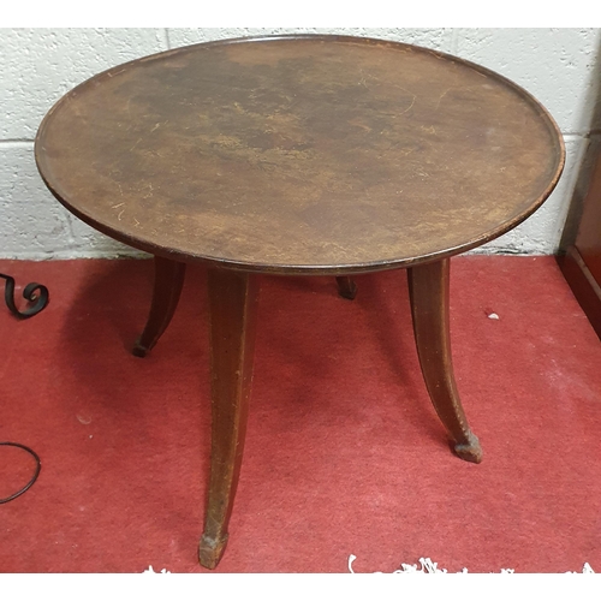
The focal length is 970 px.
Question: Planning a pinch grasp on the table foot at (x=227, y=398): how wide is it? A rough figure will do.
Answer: 49 millimeters

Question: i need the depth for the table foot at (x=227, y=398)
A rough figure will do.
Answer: 1251 millimeters

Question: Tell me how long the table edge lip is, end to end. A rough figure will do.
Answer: 588 millimeters

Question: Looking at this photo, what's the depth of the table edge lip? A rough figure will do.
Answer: 1070 millimeters

